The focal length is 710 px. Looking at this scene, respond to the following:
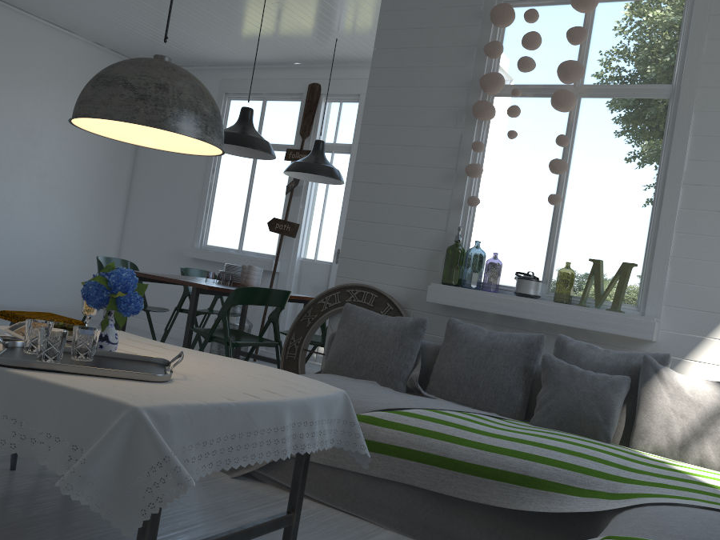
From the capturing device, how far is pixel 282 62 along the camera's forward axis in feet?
29.0

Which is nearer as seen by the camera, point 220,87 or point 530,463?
point 530,463

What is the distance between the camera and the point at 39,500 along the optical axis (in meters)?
3.09

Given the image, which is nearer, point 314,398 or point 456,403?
point 314,398

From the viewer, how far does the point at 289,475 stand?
374 cm

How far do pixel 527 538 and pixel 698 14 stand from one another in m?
3.26

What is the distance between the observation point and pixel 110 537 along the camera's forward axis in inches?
111

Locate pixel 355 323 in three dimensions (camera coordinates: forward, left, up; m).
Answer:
(4.63, 0.03, -0.35)

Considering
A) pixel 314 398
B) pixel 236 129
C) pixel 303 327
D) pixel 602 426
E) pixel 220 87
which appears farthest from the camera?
pixel 220 87

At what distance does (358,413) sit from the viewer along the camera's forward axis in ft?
12.1

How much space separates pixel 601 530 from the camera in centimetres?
291

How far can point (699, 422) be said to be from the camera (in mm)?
3498

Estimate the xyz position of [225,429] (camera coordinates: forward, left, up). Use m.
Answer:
(2.31, 0.44, -0.52)

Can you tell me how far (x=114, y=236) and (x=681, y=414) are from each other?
8.37 m

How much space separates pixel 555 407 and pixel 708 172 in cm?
171

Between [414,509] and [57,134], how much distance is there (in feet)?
25.0

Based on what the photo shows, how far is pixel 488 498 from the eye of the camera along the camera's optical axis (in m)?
3.16

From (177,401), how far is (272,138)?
7.16 m

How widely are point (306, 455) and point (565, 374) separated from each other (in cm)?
183

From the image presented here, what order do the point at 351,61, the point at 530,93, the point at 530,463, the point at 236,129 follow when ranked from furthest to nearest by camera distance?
the point at 351,61 > the point at 236,129 > the point at 530,93 > the point at 530,463

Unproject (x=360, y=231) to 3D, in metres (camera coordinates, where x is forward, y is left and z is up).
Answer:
(5.38, 0.00, 0.29)

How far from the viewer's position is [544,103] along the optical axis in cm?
481

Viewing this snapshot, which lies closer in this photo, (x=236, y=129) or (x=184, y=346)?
(x=184, y=346)
